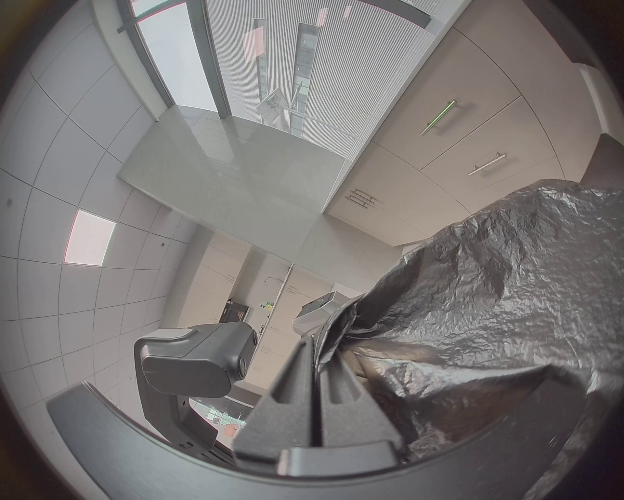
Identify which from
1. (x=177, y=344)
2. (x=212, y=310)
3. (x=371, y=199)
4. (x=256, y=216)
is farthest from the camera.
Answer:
(x=212, y=310)

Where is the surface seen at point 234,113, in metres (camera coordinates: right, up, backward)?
(-0.749, 1.327, -1.268)

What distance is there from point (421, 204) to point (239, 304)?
294.9cm

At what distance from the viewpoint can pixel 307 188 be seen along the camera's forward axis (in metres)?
1.294

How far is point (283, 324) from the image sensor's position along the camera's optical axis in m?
2.533

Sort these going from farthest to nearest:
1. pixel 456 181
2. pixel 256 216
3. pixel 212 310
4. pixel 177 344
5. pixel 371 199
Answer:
pixel 212 310, pixel 256 216, pixel 371 199, pixel 456 181, pixel 177 344

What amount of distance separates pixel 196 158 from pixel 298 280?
211.7 centimetres

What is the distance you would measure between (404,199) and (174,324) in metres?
3.752

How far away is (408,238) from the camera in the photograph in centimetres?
108.8

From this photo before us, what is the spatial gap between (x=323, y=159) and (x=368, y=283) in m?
1.099

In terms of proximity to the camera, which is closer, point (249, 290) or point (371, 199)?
point (371, 199)

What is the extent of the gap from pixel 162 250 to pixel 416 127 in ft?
10.250

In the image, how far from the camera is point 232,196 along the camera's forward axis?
3.881 feet

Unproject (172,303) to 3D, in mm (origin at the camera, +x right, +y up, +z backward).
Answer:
(-2534, -950, -2448)

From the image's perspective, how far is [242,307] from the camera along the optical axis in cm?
276.9

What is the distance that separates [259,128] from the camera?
50.53 inches

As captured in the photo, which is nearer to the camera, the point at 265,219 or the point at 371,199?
the point at 371,199

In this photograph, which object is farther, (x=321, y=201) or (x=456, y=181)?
(x=321, y=201)

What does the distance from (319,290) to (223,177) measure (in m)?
2.107

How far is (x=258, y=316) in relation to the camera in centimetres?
277.8

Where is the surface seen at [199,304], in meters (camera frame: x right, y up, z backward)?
(-1.889, -0.905, -2.463)

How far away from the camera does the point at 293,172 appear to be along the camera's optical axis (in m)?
1.288

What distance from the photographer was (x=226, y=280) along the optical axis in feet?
8.534
